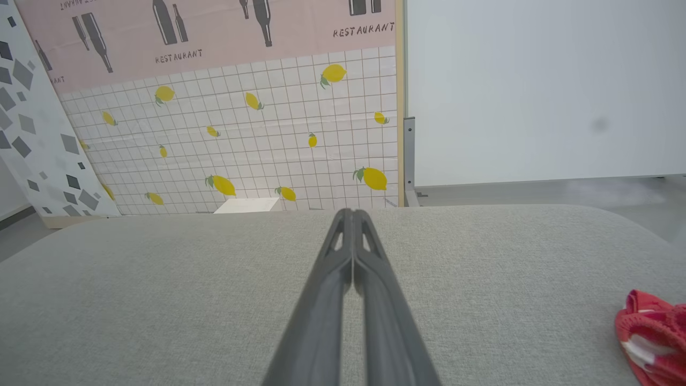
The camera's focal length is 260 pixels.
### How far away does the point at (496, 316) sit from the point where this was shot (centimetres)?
about 23.6 centimetres

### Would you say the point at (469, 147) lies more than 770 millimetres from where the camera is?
yes

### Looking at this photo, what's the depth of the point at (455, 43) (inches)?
about 33.7 inches

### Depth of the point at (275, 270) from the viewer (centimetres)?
about 31.8 centimetres

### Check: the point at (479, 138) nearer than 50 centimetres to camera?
no

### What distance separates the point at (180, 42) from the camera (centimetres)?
about 80.1 centimetres

